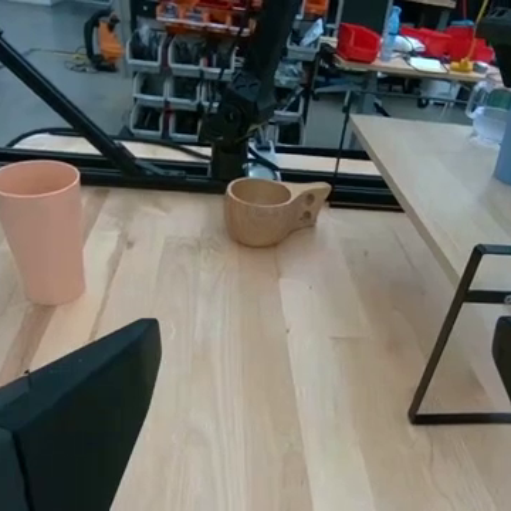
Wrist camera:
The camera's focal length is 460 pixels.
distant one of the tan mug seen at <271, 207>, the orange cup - the tan mug
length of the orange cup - 14.1 centimeters
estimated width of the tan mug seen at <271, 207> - 8.3 centimeters
